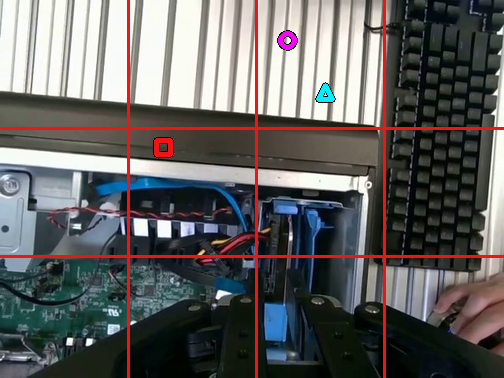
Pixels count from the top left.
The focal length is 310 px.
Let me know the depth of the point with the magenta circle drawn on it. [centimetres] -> 39.0 cm.
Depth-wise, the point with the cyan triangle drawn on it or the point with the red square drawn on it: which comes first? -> The point with the red square drawn on it.
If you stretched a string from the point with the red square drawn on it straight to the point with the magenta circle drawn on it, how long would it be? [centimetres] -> 27.0 cm.
